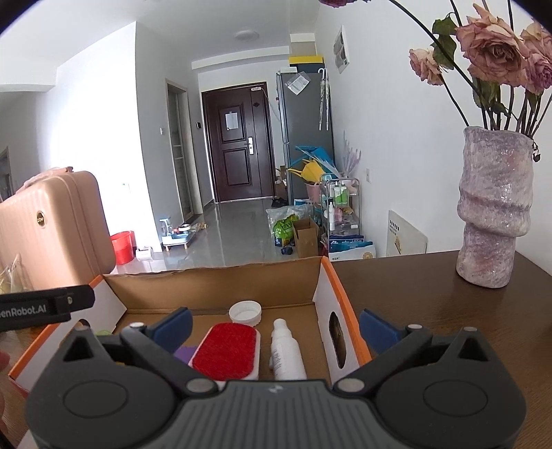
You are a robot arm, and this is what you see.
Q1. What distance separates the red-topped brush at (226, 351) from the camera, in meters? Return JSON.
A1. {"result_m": 0.20}

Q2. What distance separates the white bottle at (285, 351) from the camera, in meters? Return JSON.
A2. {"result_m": 0.23}

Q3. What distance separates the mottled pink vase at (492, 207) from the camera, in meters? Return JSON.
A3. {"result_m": 0.26}

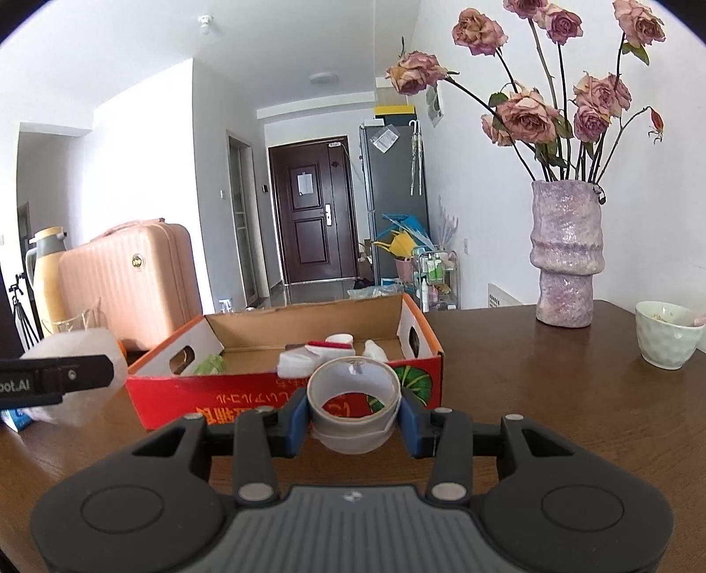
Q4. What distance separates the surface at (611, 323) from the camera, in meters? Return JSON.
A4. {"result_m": 0.46}

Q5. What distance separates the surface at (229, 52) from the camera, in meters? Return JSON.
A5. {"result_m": 2.12}

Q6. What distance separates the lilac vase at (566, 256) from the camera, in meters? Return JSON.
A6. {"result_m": 0.43}

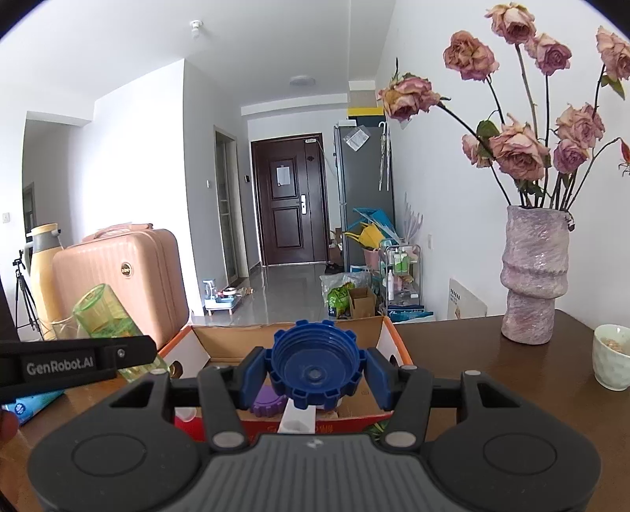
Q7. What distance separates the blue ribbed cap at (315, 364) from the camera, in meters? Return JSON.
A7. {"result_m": 0.14}

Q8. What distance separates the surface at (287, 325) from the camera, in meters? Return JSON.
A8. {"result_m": 0.46}

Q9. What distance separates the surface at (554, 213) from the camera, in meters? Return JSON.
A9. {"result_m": 0.34}

